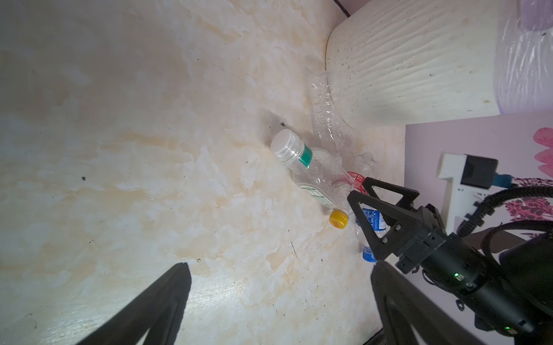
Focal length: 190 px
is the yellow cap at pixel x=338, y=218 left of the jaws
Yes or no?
no

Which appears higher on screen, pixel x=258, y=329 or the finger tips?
the finger tips

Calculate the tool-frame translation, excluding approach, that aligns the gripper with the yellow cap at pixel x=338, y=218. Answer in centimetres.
10.5cm right, 14.1cm down

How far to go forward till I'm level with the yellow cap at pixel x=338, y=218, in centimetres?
about 19.6cm

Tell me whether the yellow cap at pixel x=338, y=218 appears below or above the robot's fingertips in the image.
above

